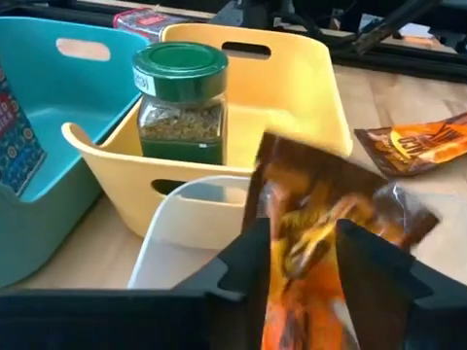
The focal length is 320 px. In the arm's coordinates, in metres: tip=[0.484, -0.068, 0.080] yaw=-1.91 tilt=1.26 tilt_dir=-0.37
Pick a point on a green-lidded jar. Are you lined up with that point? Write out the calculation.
Green-lidded jar: at (180, 68)
Spot straight below the gripper: (295, 232)
Error right in the picture ≈ -0.052 m
Error up in the picture ≈ 0.067 m
Picture right, in the arm's axes = (cos(yaw), sin(yaw)) = (cos(-1.91), sin(-1.91)) = (-0.333, -0.943)
Picture up, in the arm's axes = (-sin(yaw), cos(yaw)) = (0.943, -0.333)
Move = error right · picture right + error up · picture up = -0.052 · (-0.333, -0.943) + 0.067 · (0.943, -0.333) = (0.080, 0.027) m
New position = tip + move = (0.484, -0.068) + (0.080, 0.027) = (0.564, -0.041) m
Length of the move = √(0.080² + 0.027²) = 0.084 m
Lined up (within 0.02 m)? 0.084 ≥ 0.02, so no
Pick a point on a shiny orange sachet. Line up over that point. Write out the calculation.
Shiny orange sachet: at (407, 149)
Spot straight below the gripper: (295, 232)
Error right in the picture ≈ 0.129 m
Error up in the picture ≈ 0.175 m
Picture right, in the arm's axes = (cos(yaw), sin(yaw)) = (cos(-1.91), sin(-1.91)) = (-0.333, -0.943)
Picture up, in the arm's axes = (-sin(yaw), cos(yaw)) = (0.943, -0.333)
Move = error right · picture right + error up · picture up = 0.129 · (-0.333, -0.943) + 0.175 · (0.943, -0.333) = (0.122, -0.180) m
New position = tip + move = (0.484, -0.068) + (0.122, -0.180) = (0.606, -0.248) m
Length of the move = √(0.122² + (-0.180)²) = 0.217 m
Already lined up (within 0.02 m)? 0.217 ≥ 0.02, so no
